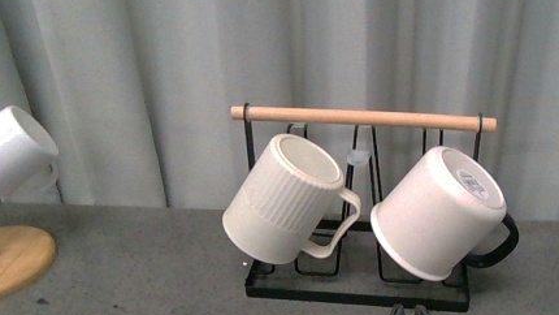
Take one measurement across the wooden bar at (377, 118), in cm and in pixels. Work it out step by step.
Real span ~ 24.9 cm
Opposite edges: (230, 111), (495, 125)
Span in the image = sqrt((495 - 230)**2 + (125 - 111)**2) = 265 px
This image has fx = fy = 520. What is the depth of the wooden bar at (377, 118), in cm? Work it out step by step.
Depth = focal length * real span / span in the image = 520 * 24.9 / 265 = 48.9 cm
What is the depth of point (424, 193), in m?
0.428
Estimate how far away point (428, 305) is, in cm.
51.1
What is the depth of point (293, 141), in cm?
47.3
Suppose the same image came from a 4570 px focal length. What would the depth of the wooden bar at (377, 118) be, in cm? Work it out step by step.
Depth = focal length * real span / span in the image = 4570 * 24.9 / 265 = 429.4 cm
